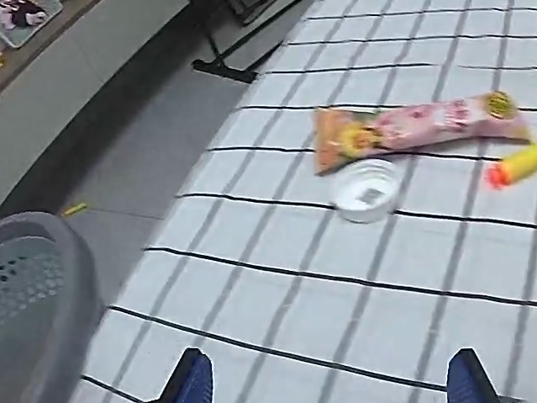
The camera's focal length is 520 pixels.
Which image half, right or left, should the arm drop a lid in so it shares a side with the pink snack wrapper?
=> right
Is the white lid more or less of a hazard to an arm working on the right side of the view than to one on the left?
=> more
